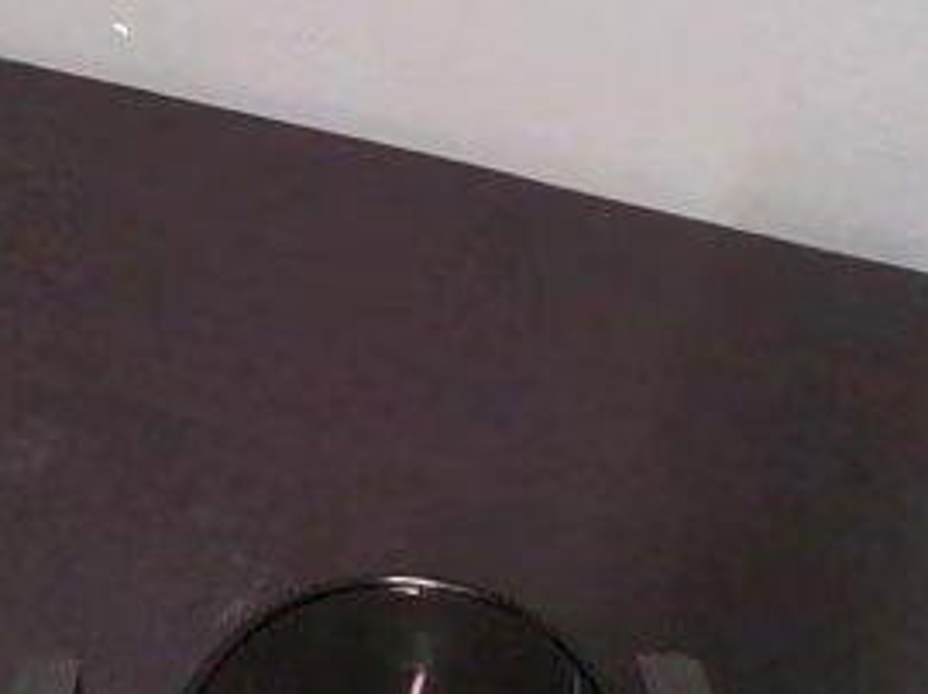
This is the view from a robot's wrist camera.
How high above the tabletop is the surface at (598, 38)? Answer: 4.0 centimetres
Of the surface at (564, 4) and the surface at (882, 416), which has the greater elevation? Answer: the surface at (564, 4)
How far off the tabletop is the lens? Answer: 22.7 centimetres
